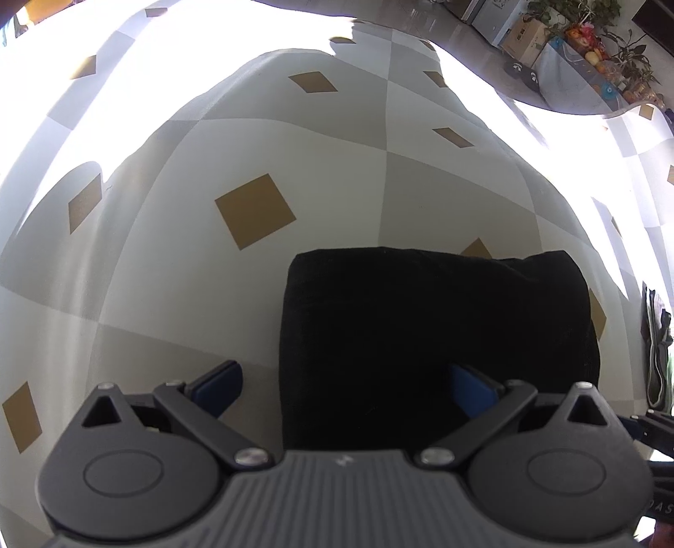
[INFO] farther object (pixel (174, 454) | pixel (532, 267)): Pixel (532, 267)
[INFO] true distance pixel (323, 405) to pixel (446, 457): 7 cm
[INFO] spatial distance pixel (497, 186) to pixel (266, 106): 24 cm
[INFO] range to pixel (573, 202): 33 cm
[INFO] pixel (446, 457) or pixel (323, 405) in front: Pixel (446, 457)
[INFO] straight-line distance pixel (573, 202) to pixel (174, 454): 48 cm
